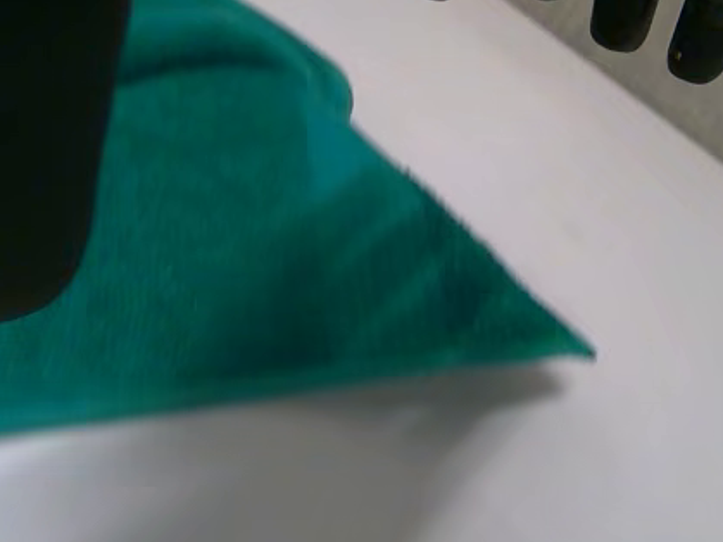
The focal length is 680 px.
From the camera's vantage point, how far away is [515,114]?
1.708 ft

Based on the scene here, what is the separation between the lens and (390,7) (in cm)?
55.5

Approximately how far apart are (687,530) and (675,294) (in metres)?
0.17

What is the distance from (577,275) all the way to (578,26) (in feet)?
1.25

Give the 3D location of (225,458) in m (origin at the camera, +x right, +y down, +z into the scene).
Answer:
(-0.050, 0.070, 0.263)

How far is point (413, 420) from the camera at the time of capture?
299mm

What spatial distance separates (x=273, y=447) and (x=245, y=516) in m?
0.03

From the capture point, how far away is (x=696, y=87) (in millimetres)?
627

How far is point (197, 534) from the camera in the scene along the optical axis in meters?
0.24

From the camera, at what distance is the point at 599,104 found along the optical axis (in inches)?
23.90

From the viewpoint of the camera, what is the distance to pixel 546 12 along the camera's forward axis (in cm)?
69.5

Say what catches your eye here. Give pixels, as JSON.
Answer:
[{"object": "towel", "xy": [211, 273]}]

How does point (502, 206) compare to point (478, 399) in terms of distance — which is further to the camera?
point (502, 206)

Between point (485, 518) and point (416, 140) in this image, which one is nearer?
point (485, 518)

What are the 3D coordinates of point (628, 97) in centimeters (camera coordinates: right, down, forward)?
(26.8, -17.4, 65.5)

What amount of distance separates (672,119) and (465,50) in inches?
9.50

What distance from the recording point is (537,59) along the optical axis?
24.51 inches
